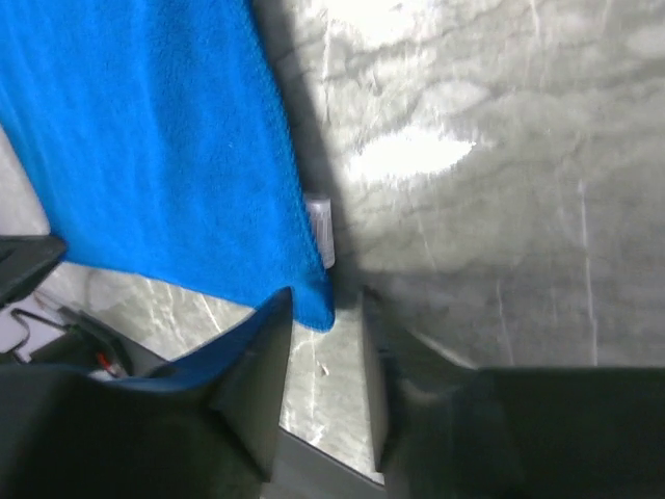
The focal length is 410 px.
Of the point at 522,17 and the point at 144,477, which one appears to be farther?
the point at 522,17

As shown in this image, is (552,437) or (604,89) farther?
(604,89)

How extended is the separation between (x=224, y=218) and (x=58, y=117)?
0.14 metres

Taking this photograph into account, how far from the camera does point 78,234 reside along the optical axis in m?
0.30

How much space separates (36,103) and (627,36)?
295 millimetres

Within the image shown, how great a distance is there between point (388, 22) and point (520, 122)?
4.0cm

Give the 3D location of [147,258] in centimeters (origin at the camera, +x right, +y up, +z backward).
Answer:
(-11.4, -0.6, -23.9)

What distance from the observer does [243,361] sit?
0.08 meters

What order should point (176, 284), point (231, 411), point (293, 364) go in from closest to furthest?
point (231, 411)
point (293, 364)
point (176, 284)

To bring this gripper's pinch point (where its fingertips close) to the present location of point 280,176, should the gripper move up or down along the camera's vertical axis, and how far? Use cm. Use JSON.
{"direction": "up", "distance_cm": 4.3}

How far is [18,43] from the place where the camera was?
0.23 m

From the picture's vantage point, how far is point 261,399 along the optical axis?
0.310 feet

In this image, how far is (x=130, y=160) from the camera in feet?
0.65

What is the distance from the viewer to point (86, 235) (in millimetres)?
291

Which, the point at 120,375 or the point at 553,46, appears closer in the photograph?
the point at 553,46

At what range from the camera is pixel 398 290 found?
0.456 feet

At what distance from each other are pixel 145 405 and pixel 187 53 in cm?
13.0

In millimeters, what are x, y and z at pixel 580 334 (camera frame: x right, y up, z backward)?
(62, -22, -105)

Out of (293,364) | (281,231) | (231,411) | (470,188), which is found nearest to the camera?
(231,411)

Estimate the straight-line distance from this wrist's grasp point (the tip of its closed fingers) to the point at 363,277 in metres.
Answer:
0.02

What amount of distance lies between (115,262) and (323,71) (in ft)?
0.75

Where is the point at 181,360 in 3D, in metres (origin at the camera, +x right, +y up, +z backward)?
(-0.032, -0.023, -0.083)

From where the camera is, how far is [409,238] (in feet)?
0.41

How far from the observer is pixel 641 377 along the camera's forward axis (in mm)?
33

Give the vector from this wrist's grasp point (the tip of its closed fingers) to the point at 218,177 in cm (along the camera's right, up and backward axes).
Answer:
(-4.2, 4.6, -1.1)

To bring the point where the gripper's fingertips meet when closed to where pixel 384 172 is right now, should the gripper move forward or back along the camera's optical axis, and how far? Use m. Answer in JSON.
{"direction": "back", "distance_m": 0.029}
